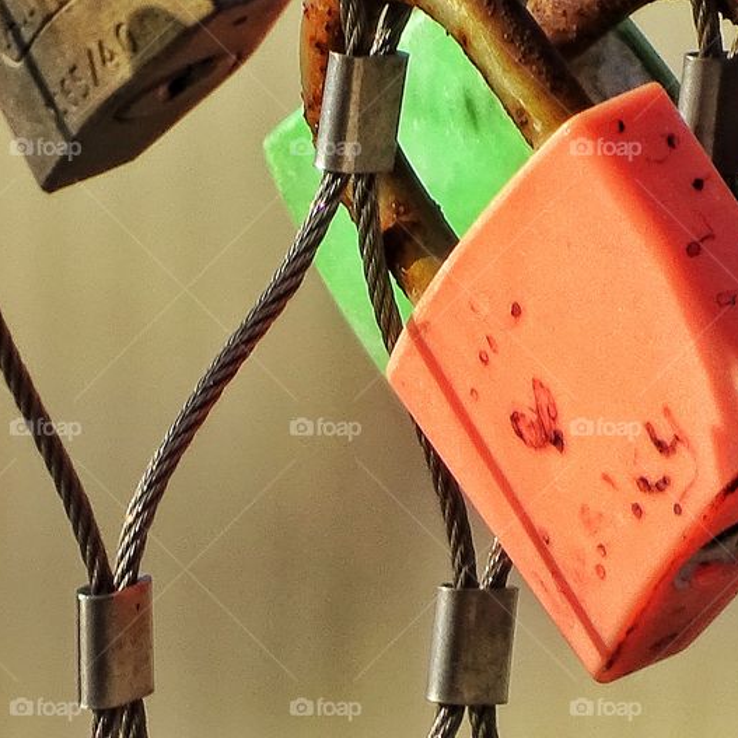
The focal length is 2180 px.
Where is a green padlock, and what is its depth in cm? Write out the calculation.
Pixel: (454, 129)
Opposite edges: (319, 251), (630, 24)
Apparent size = √((630 - 319)² + (251 - 24)²) = 385 px
Physical size ≈ 3.9 cm
Distance = focal length · physical size / apparent size = 2180 · 3.9 / 385 = 22.1 cm
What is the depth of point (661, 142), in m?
0.176
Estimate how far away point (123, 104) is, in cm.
18.5
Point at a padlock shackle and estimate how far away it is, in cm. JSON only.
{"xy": [479, 38], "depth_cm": 18.7}
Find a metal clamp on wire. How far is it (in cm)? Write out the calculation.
Pixel: (116, 646)
Opposite edges: (107, 709), (140, 577)
Apparent size = √((140 - 107)² + (709 - 577)²) = 136 px
Physical size ≈ 1.2 cm
Distance = focal length · physical size / apparent size = 2180 · 1.2 / 136 = 19.2 cm
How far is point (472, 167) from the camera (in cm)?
21.9
